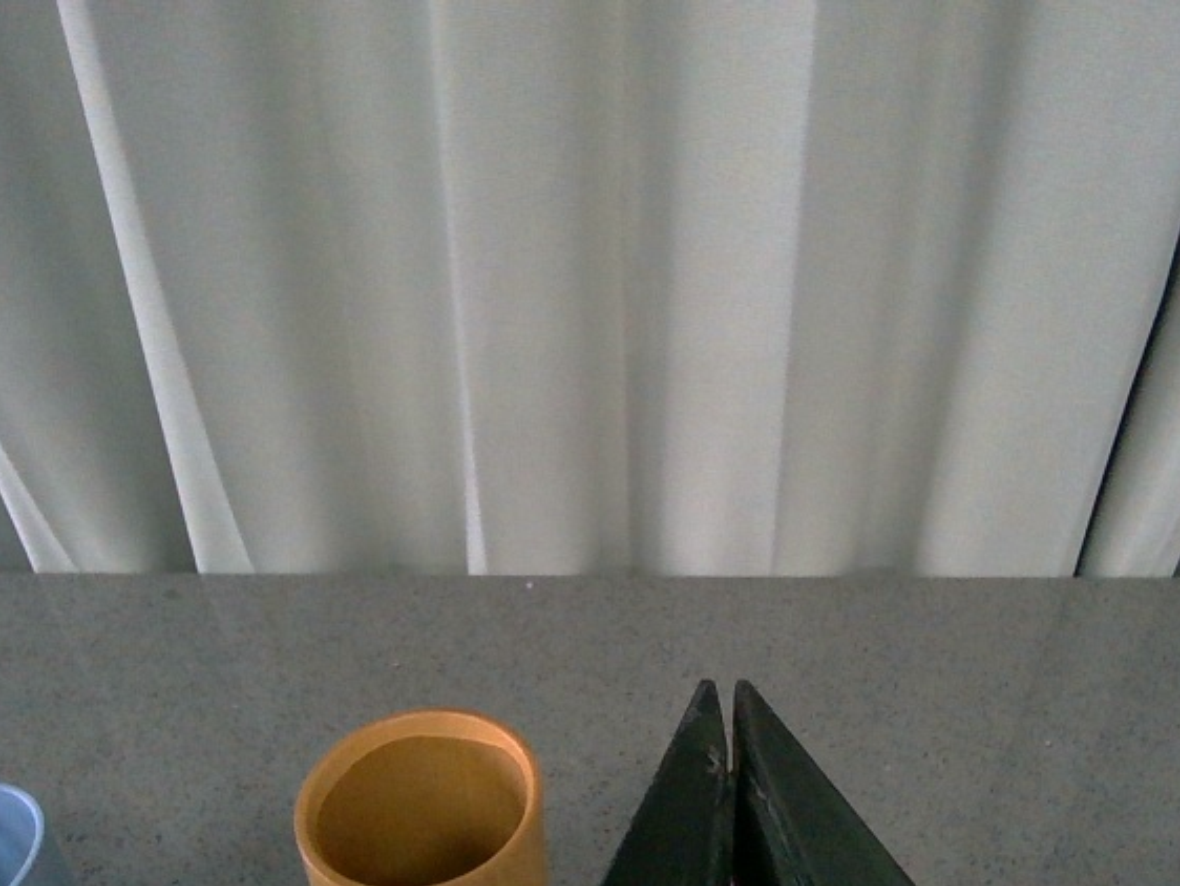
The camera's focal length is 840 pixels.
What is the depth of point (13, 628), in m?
0.559
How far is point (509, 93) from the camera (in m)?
0.445
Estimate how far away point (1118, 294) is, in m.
0.502
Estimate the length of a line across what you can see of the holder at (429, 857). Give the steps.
Actual size: about 7.4 cm
Opposite edges: (305, 868), (544, 853)
Size in the image = sqrt((544 - 305)^2 + (868 - 853)^2) = 239 px
